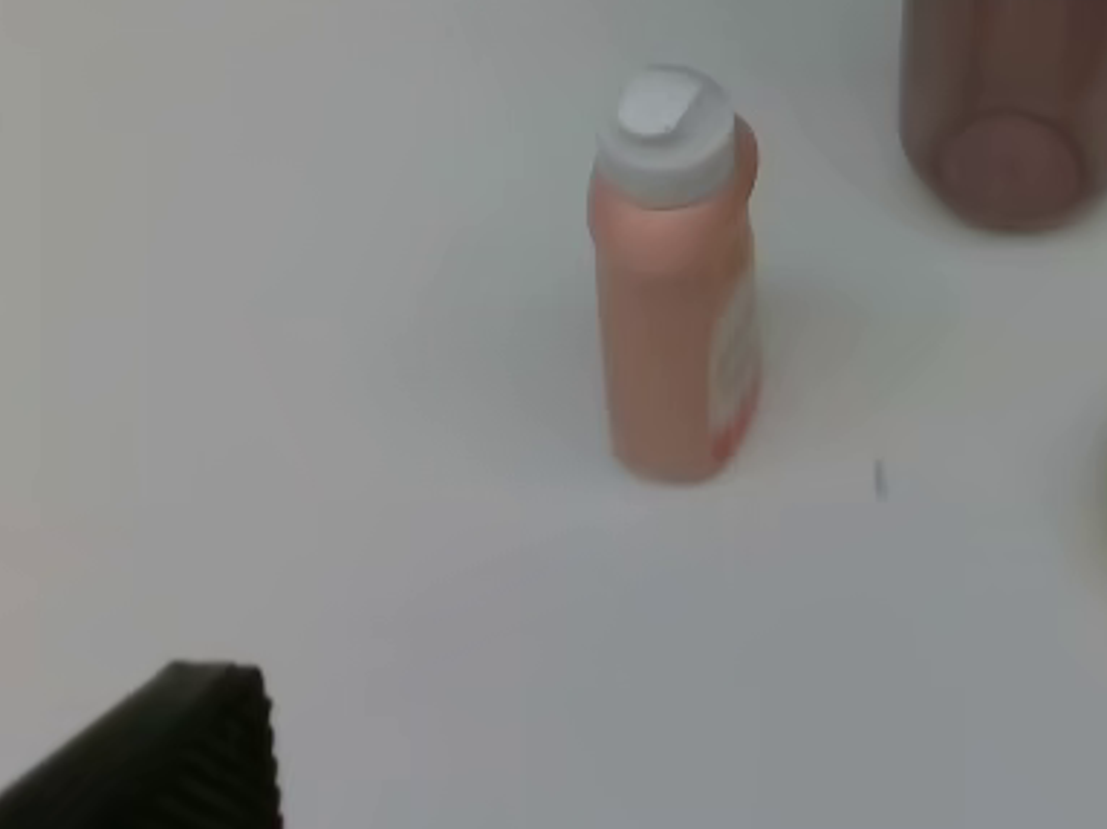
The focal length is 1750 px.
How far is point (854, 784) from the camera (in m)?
0.38
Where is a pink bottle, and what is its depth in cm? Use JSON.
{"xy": [677, 287], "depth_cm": 35.2}
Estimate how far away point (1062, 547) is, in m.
0.41
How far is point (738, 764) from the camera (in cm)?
37.7
